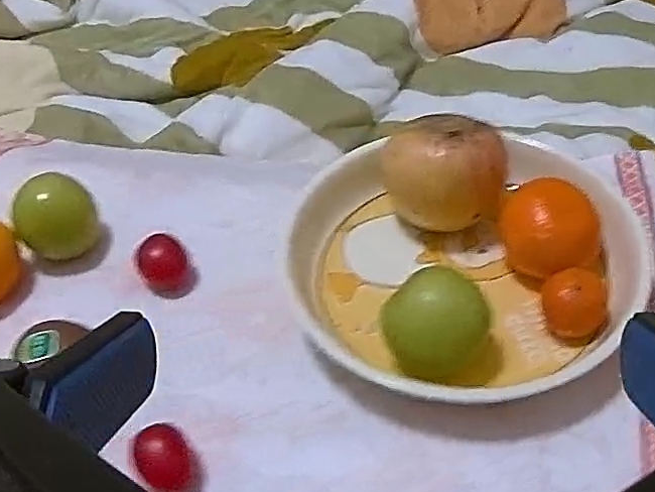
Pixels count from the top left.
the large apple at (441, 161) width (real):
6.9 cm.
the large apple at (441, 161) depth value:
41.0 cm.
